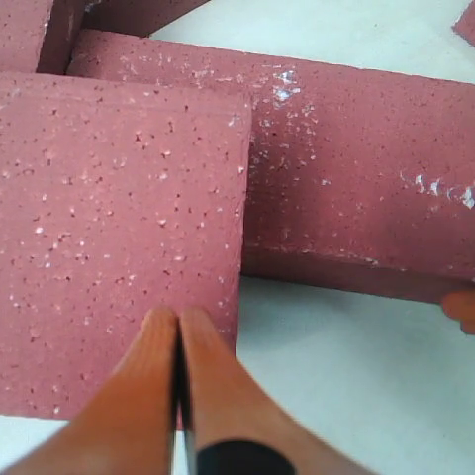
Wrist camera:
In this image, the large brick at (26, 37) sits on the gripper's left.
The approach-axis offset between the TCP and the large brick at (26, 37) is 0.143 m.
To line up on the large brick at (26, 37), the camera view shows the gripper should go up.
